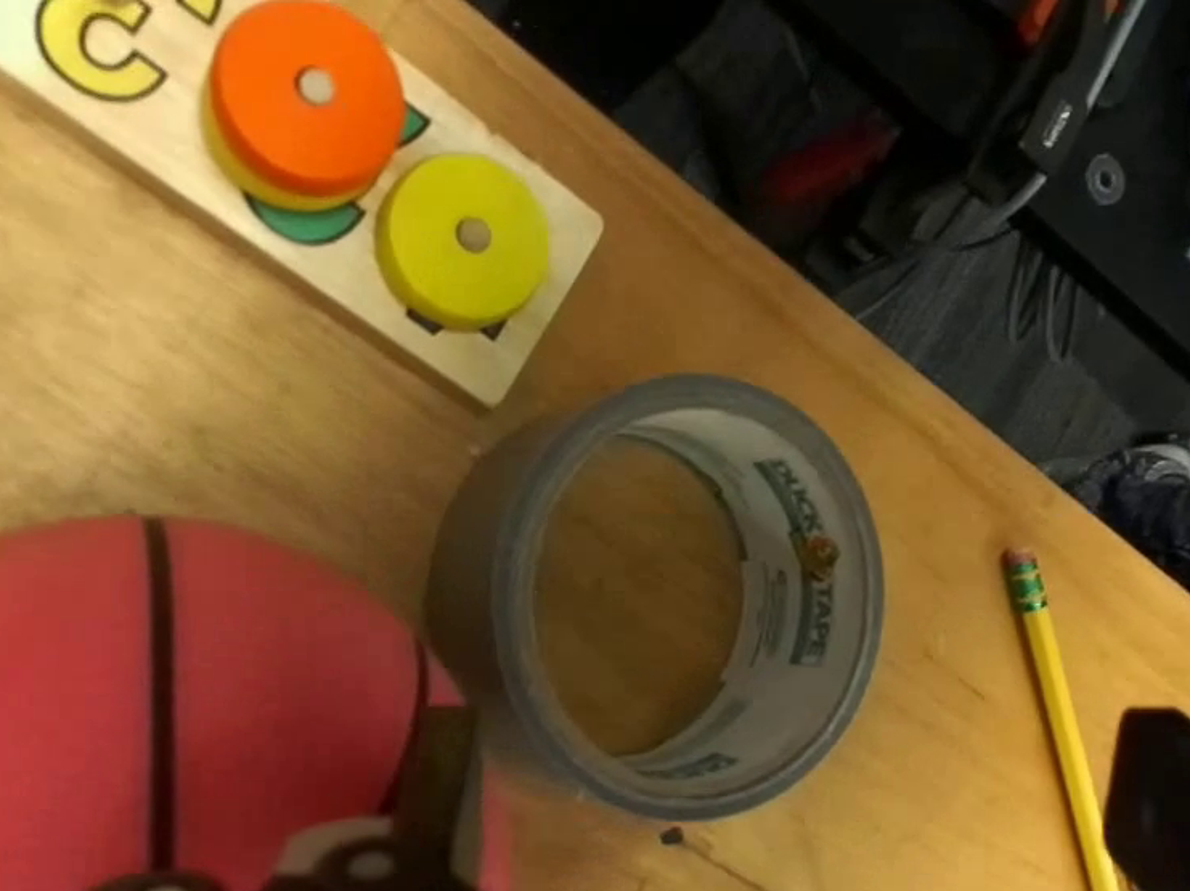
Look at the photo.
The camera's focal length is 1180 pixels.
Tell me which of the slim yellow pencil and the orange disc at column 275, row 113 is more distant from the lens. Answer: slim yellow pencil
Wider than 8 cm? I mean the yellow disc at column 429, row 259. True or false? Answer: false
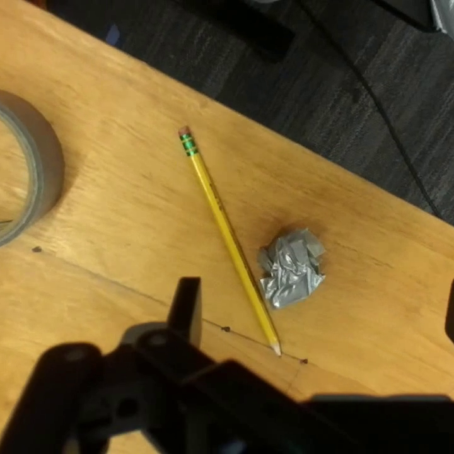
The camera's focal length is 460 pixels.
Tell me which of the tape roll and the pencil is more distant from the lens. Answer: pencil
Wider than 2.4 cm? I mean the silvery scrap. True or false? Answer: true
